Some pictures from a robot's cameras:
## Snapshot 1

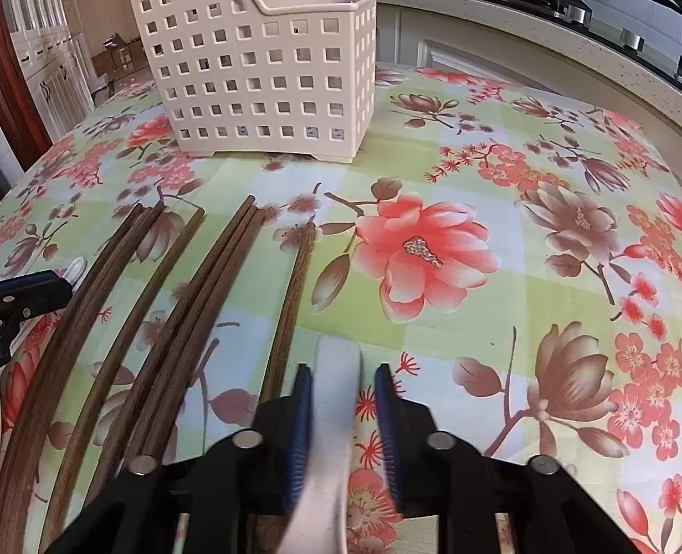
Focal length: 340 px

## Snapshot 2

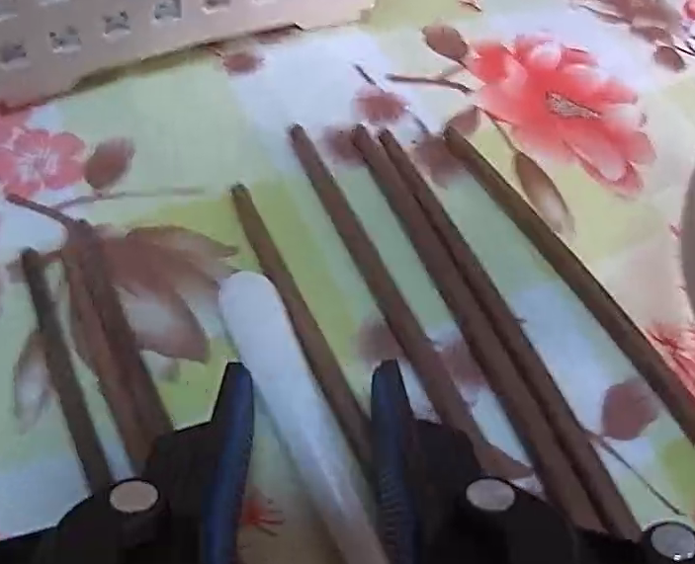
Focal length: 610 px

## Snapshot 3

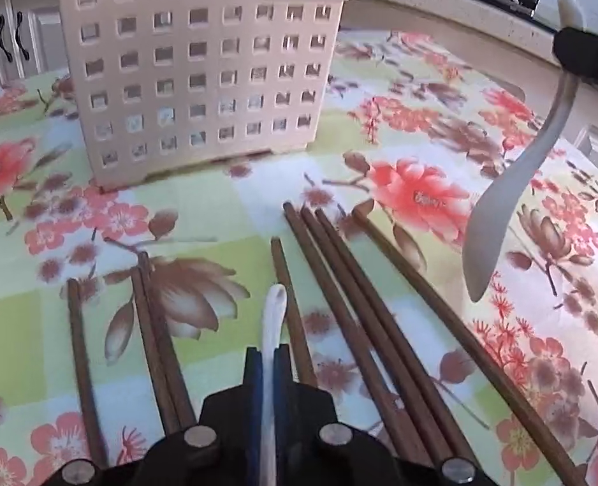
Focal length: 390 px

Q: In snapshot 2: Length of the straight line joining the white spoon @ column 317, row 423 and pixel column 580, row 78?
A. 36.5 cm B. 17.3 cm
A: B. 17.3 cm
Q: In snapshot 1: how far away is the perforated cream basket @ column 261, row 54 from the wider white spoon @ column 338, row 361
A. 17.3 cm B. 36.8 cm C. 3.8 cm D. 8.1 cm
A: A. 17.3 cm
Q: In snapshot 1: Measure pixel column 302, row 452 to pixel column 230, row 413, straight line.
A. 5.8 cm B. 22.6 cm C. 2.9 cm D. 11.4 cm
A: A. 5.8 cm
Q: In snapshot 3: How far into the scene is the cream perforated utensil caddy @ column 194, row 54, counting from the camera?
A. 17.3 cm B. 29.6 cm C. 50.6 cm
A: A. 17.3 cm
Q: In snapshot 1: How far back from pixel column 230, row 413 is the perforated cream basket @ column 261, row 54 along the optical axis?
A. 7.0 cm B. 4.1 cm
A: B. 4.1 cm
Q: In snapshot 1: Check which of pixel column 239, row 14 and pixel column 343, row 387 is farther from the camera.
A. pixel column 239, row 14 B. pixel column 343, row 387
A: A. pixel column 239, row 14
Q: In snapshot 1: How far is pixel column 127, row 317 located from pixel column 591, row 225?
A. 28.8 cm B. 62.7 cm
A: A. 28.8 cm
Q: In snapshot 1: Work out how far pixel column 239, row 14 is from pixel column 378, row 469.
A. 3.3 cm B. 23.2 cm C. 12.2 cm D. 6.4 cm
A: B. 23.2 cm
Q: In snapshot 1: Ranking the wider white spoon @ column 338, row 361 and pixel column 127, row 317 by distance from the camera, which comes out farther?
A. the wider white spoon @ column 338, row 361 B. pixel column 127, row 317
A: B. pixel column 127, row 317
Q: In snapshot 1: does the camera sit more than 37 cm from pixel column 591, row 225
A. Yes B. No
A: B. No
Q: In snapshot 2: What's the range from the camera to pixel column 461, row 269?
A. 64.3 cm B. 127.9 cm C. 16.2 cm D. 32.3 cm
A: C. 16.2 cm
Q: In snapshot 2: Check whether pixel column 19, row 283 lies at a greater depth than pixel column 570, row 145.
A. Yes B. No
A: B. No
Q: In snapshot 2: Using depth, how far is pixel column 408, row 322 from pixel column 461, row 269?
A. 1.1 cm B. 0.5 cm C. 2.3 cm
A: C. 2.3 cm
